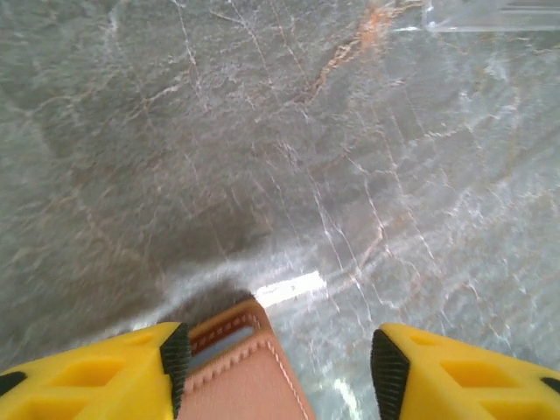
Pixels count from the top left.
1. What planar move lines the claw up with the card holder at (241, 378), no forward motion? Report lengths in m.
left by 0.011 meters, down by 0.013 meters
